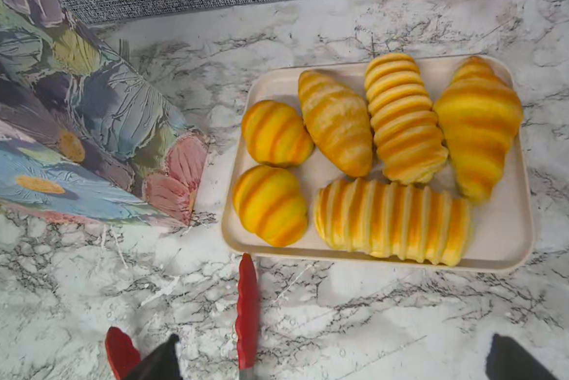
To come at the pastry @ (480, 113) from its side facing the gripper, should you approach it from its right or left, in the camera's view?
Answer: left
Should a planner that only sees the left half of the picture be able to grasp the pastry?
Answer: no
